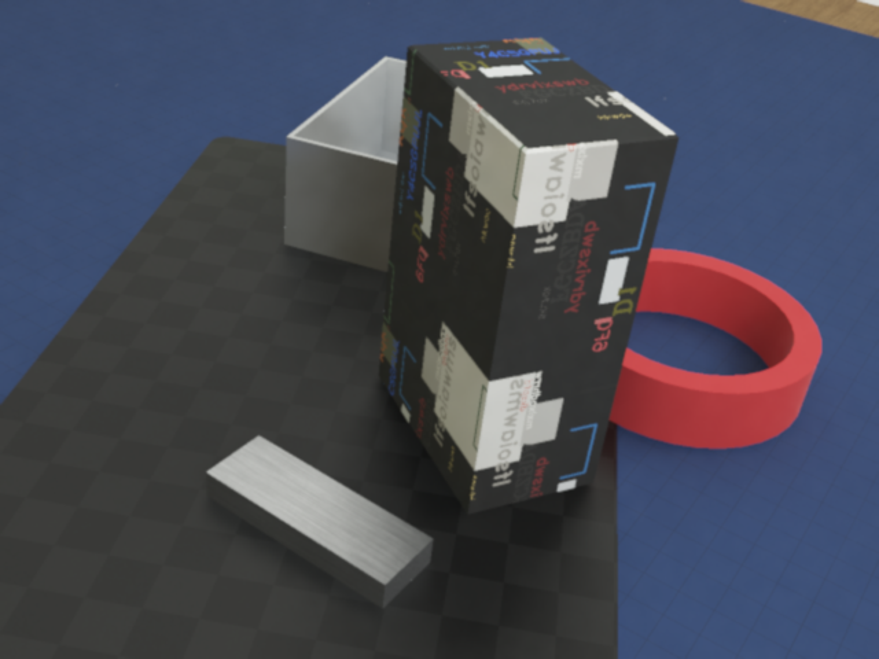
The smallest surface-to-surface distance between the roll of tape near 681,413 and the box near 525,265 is 1.9 cm.
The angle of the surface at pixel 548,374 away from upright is 0°.
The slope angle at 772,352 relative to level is 90°.
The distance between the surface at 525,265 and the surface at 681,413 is 11.0 cm.
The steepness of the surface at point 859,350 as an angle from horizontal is 0°.
